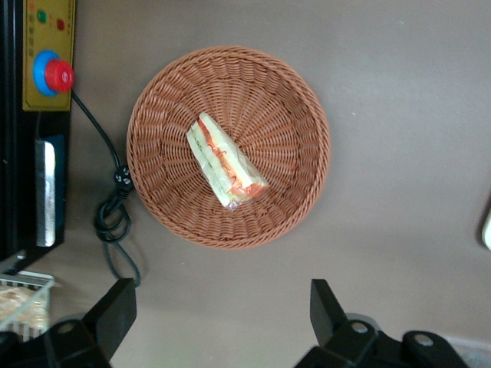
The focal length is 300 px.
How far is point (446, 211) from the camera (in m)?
0.499
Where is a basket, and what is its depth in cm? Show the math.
Pixel: (306, 115)
Endpoints: (126, 147), (330, 147)
Size in pixels = 330 - 126 = 204 px
True size ~ 29.1 cm
Depth = focal length * true size / size in pixels = 300 * 29.1 / 204 = 42.8 cm
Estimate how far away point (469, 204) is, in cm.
49.5
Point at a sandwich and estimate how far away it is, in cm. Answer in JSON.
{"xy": [226, 163], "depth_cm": 38.4}
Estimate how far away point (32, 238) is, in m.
0.426
